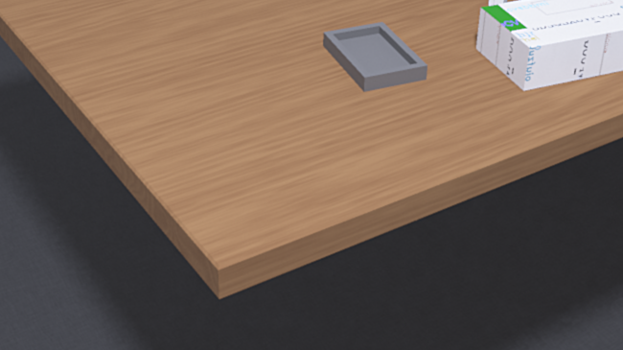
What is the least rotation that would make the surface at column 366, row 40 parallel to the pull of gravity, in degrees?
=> 89
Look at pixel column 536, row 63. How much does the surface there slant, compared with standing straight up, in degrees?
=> 0
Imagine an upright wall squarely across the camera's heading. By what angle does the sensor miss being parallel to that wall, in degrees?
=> 35
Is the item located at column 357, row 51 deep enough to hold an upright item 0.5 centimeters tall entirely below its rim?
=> yes
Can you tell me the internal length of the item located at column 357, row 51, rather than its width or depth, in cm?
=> 7.9
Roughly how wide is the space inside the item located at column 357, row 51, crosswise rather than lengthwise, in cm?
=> 4.9
